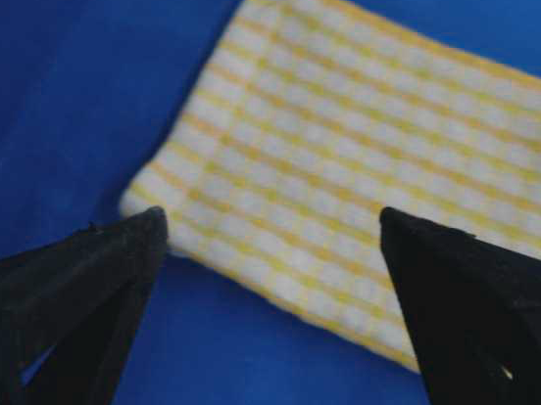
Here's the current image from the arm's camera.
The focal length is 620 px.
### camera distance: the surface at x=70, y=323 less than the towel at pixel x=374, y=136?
Yes

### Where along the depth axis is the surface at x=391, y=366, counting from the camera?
Around 23.2 cm.

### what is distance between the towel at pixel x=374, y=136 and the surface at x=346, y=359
~9.1 cm

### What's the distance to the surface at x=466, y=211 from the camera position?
24.9 cm or so.

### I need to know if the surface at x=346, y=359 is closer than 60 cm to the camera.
Yes

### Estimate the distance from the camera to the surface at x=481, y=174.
Roughly 25.4 cm from the viewpoint.

